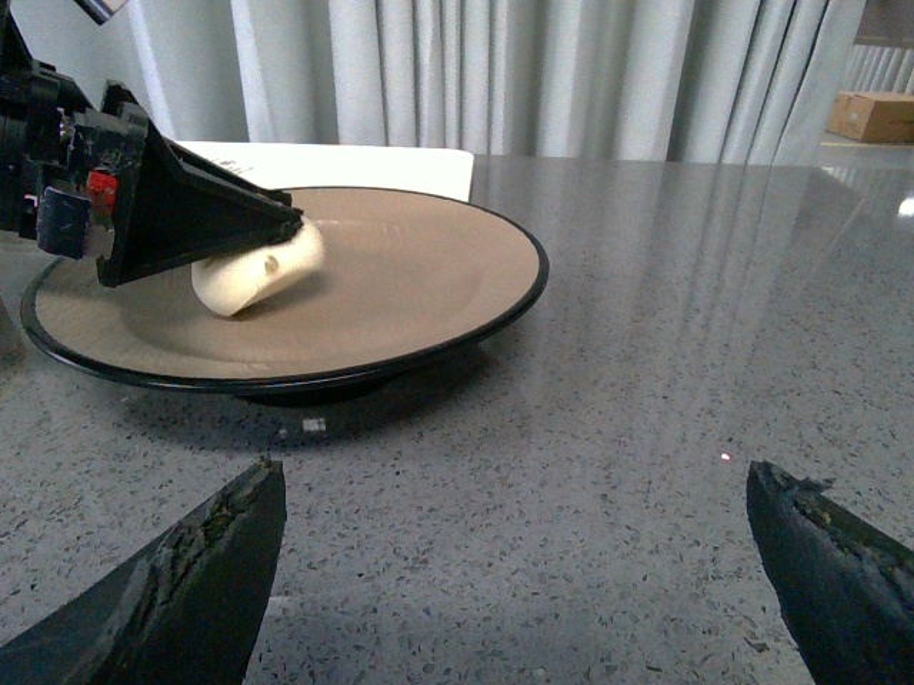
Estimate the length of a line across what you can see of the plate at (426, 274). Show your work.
Actual span ≈ 20.4 cm
Edge pixels: (23, 319), (548, 264)
Span in pixels = √((548 − 23)² + (319 − 264)²) = 528 px
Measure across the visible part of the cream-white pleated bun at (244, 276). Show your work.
Actual span ≈ 5.9 cm
Edge pixels: (198, 295), (323, 246)
Span in pixels = √((323 − 198)² + (295 − 246)²) = 134 px
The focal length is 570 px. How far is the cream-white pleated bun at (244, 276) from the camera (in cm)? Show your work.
Distance from the camera = focal length × actual span / span in pixels = 570 × 5.9 / 134 = 25.1 cm
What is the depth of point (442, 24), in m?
0.621
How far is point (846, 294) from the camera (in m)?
0.357
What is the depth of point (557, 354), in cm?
28.4
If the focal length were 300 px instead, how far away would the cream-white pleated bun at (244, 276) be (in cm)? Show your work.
Distance from the camera = focal length × actual span / span in pixels = 300 × 5.9 / 134 = 13.2 cm
